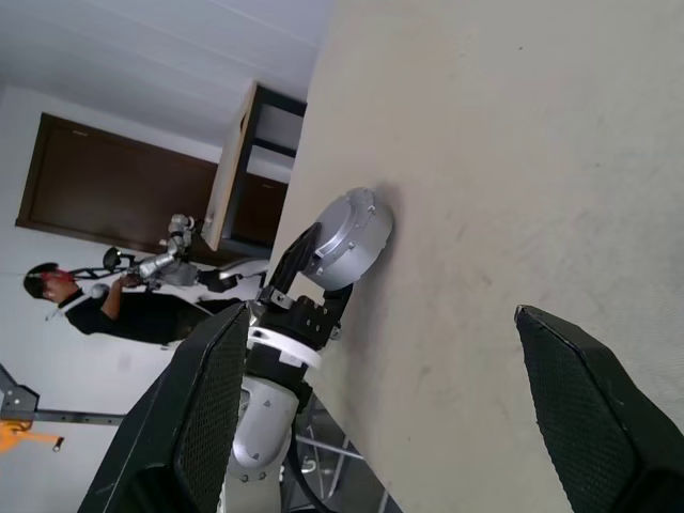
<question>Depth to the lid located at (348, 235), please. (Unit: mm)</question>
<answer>324</answer>
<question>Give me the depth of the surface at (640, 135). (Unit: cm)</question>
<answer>16.8</answer>
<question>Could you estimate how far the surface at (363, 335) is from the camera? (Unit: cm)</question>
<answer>34.8</answer>
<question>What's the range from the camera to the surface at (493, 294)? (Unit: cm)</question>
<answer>22.6</answer>
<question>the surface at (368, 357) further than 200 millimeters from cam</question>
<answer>yep</answer>
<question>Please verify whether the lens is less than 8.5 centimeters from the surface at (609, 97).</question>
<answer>nope</answer>
